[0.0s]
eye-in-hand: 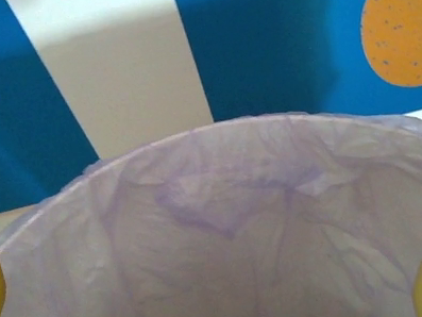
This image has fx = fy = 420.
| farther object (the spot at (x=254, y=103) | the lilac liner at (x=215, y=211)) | The spot at (x=254, y=103). |
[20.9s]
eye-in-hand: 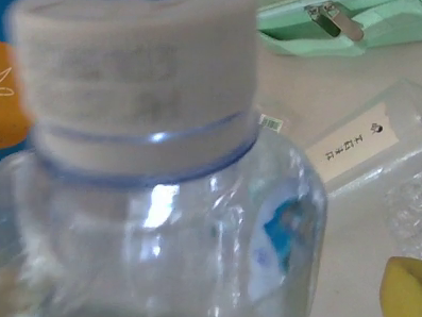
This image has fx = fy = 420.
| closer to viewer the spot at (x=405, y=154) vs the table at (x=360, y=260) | The spot at (x=405, y=154). |
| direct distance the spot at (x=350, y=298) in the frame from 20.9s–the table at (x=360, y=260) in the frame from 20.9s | 2.8 cm. |
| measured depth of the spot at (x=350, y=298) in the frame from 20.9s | 30.9 cm. |
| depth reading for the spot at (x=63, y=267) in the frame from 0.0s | 21.0 cm. |
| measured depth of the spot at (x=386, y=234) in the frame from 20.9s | 30.2 cm. |
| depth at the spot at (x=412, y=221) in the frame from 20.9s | 23.8 cm. |
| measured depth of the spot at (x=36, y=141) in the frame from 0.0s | 40.2 cm. |
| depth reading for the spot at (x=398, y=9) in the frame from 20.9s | 29.0 cm. |
